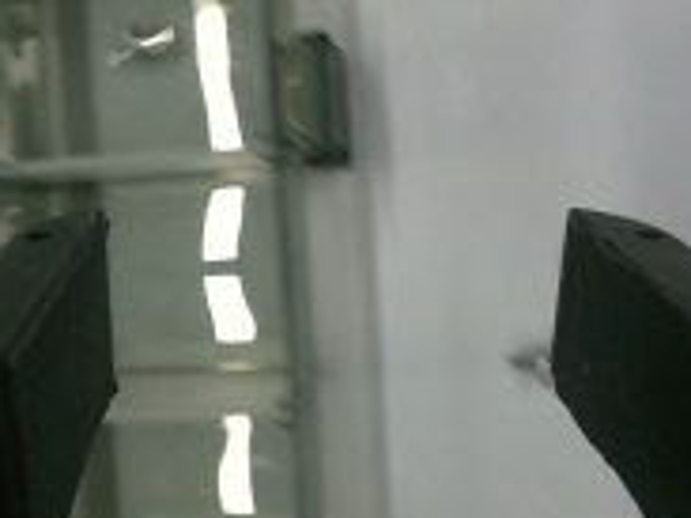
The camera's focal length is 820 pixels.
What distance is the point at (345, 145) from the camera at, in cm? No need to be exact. 17cm
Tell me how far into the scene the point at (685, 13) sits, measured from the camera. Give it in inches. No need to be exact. 7in
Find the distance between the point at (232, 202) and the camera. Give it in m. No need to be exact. 0.19m
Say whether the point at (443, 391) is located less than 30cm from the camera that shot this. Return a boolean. True
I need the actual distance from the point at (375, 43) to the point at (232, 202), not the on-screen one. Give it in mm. 49mm
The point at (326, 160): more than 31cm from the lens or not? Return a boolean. False
